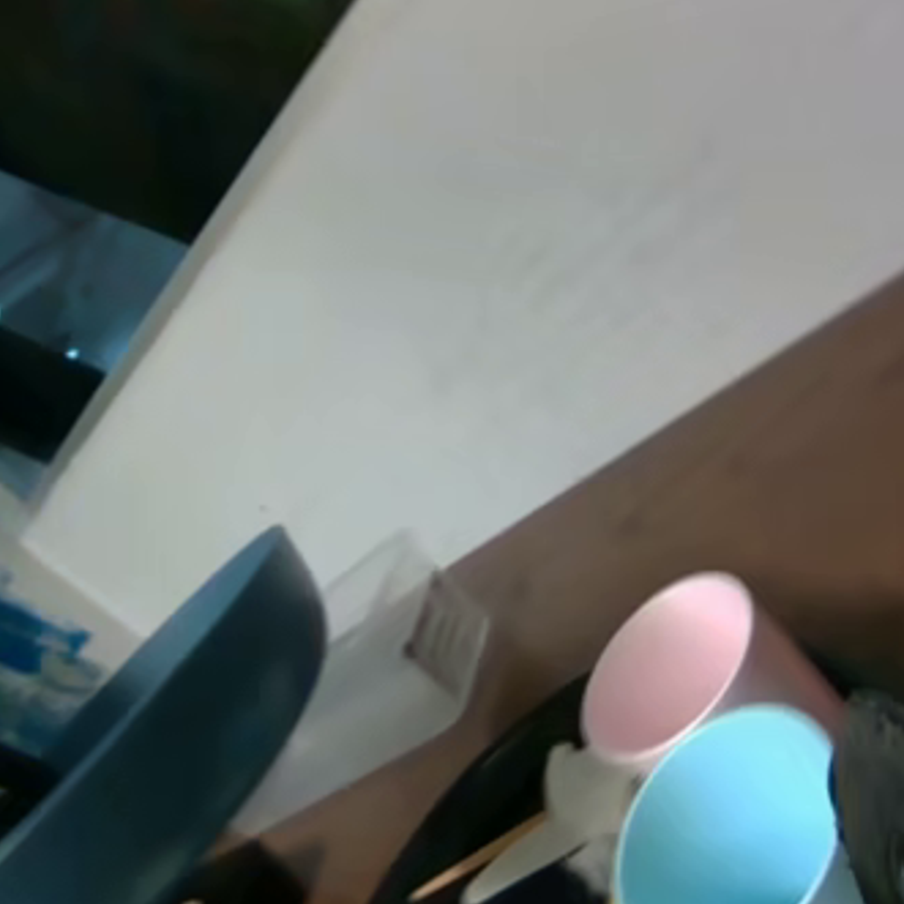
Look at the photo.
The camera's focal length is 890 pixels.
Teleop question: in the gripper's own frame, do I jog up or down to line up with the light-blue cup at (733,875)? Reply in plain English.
In the gripper's frame, pointing straight at the light-blue cup at (733,875) requires the gripper to move down.

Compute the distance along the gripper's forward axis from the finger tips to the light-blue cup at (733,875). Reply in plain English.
Ignoring sideways offset, the light-blue cup at (733,875) is ahead of the fingertips along the gripper's pointing direction by 12.2 cm.

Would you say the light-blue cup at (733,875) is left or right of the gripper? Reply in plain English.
With respect to the fingers, the light-blue cup at (733,875) is located on the right.

